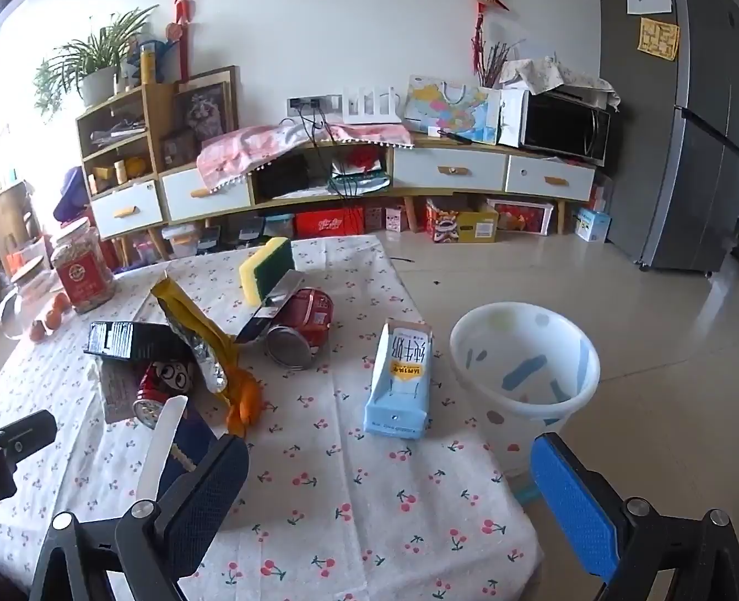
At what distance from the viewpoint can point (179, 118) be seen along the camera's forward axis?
120.0 centimetres

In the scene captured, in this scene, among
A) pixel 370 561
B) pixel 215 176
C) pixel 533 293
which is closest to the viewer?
pixel 370 561

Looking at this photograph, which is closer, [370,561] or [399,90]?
[370,561]

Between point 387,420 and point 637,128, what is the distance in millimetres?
1712

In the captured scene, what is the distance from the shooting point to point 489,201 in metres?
1.400

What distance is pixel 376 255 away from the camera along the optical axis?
1.815ft

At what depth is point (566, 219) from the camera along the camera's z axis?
1504mm

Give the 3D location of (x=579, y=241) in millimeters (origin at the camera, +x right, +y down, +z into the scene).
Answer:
(1035, -325, 1448)

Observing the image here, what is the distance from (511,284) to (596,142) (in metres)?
0.848

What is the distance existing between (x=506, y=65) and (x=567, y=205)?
2.502ft

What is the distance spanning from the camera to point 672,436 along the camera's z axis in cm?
52.2

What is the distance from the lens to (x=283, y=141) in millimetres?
1158

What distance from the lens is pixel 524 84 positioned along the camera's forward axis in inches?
41.57

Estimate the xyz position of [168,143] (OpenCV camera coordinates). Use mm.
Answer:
(-830, -669, 1119)

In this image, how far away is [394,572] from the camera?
0.540ft

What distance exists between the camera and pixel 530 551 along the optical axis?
0.554 feet

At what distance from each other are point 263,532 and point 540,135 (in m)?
1.495

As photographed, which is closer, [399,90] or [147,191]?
[147,191]

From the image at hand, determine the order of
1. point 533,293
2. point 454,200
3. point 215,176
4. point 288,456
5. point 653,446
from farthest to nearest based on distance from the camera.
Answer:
point 454,200, point 215,176, point 533,293, point 653,446, point 288,456

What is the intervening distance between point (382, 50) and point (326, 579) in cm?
164.8

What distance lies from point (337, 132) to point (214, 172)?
0.484 meters

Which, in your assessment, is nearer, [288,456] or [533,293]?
[288,456]

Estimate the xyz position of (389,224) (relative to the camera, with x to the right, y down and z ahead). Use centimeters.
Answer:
(8.6, -33.3, 145.3)
